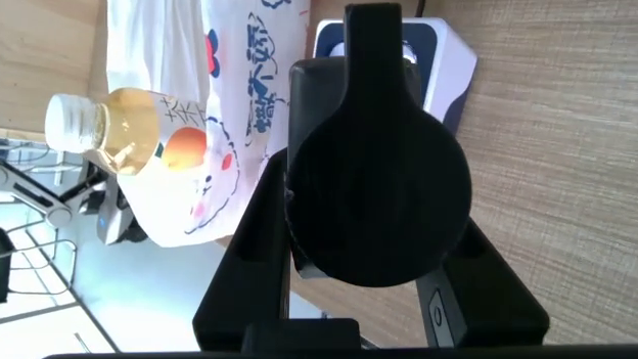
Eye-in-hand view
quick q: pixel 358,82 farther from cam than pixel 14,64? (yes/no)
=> No
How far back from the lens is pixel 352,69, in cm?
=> Depth: 6.4 cm.
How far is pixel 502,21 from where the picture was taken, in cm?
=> The depth is 21.5 cm.
